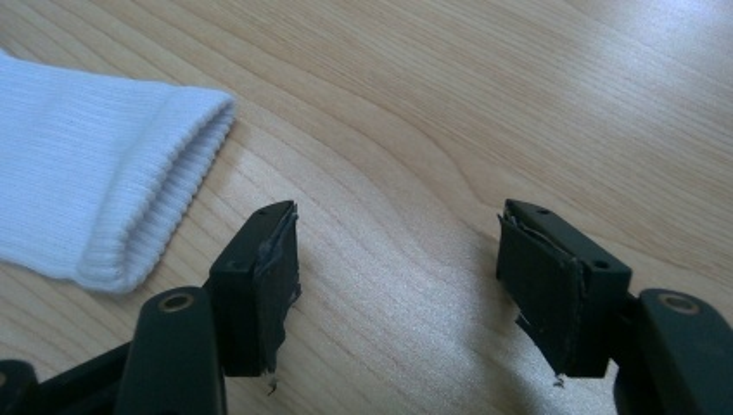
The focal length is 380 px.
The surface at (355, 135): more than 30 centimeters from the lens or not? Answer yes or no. No.
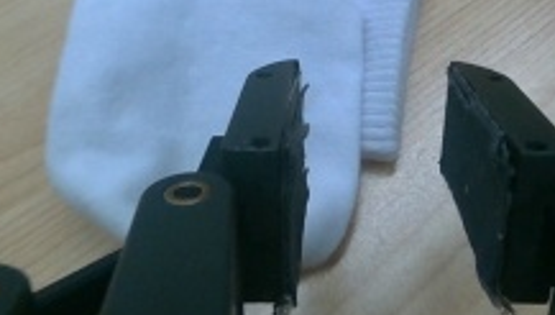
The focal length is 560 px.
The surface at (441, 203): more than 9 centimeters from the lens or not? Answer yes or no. Yes.
